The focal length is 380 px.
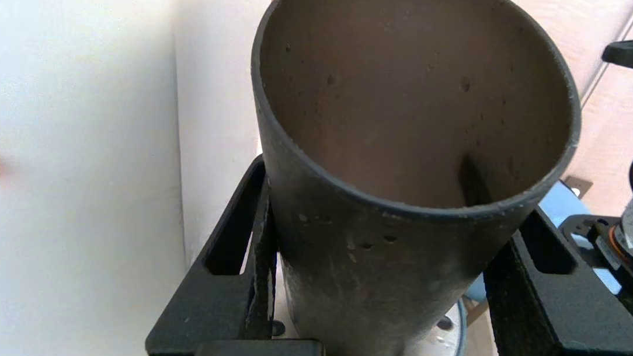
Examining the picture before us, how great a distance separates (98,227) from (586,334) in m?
0.116

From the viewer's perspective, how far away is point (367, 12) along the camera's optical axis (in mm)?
109

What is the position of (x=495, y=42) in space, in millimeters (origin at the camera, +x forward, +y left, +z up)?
(102, -49, 37)

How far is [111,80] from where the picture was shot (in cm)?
8.9

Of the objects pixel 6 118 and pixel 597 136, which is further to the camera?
pixel 597 136

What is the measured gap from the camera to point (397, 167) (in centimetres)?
14.7

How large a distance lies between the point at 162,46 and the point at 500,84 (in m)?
0.089

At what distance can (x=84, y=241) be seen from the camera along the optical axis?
4.09 inches

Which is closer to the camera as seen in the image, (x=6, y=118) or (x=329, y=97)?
(x=6, y=118)

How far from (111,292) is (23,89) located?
6.5 cm

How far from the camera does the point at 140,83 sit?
95 millimetres

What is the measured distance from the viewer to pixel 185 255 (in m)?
0.135

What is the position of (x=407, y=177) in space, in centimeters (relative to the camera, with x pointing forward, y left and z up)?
(14.7, -3.6, 0.1)

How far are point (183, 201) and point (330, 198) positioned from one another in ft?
0.231

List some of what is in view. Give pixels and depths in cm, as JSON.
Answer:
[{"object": "cup", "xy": [407, 137], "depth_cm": 13.9}]

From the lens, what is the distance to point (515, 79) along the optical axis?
98 millimetres

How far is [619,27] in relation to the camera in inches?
36.10

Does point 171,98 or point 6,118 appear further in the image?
point 171,98
